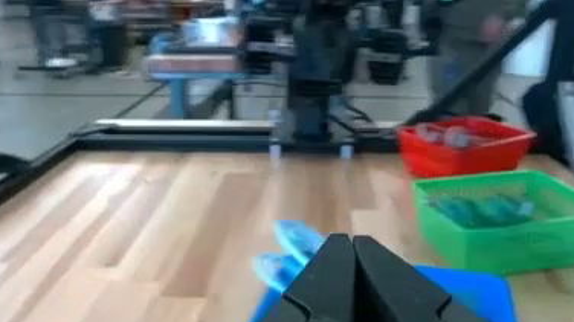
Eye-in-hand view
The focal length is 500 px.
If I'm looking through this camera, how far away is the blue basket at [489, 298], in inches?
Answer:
Roughly 12.7 in.
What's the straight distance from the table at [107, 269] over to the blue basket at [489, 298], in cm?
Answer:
Roughly 33.3 cm.
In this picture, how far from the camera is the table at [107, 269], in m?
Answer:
Roughly 0.461 m.
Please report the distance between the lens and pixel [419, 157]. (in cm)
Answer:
Roughly 66.5 cm.
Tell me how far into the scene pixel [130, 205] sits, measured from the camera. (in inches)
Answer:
Roughly 23.6 in.
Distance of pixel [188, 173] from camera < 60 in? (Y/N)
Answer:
Y.
